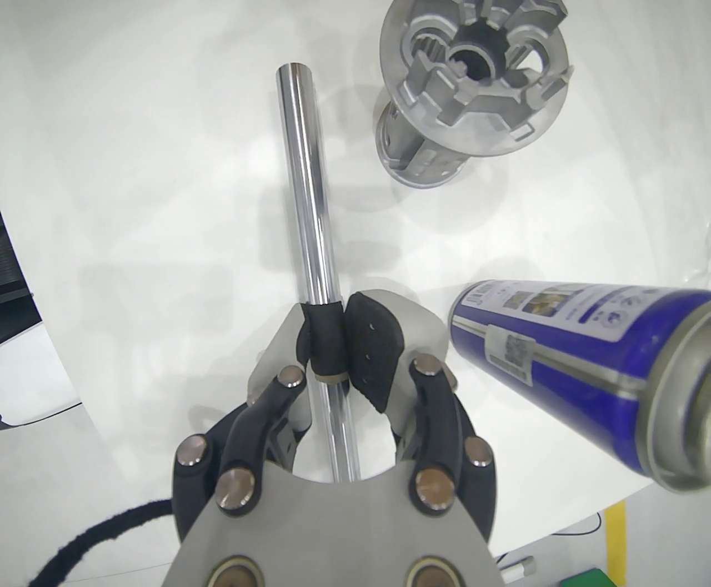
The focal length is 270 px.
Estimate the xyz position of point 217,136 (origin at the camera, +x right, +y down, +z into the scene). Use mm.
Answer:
(-60, -77, 122)

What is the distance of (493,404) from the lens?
138 mm

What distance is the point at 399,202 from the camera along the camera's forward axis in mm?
125

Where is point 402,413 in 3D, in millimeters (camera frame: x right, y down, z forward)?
(18, 36, 85)

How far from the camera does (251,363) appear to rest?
137mm

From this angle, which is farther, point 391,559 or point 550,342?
point 550,342

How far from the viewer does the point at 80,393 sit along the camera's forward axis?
0.138 metres

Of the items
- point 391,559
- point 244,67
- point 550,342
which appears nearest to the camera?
point 391,559

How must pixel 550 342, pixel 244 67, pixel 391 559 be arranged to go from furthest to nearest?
pixel 244 67
pixel 550 342
pixel 391 559

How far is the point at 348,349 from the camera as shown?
0.394 feet

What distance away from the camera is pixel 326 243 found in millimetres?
115

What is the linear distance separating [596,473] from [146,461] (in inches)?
10.13

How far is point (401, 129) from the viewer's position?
89mm

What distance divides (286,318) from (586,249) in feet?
0.501

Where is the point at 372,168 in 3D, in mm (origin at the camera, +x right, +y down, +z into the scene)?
(13, -61, 123)

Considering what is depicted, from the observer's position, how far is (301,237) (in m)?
0.115

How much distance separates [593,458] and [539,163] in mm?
167

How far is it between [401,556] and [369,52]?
0.582 feet

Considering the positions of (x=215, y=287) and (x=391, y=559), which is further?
(x=215, y=287)

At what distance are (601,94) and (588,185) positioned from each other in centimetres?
4.8

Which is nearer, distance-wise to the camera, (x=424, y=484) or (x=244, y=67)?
(x=424, y=484)

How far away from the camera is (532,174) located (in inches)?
4.83

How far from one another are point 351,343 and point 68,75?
0.195 metres
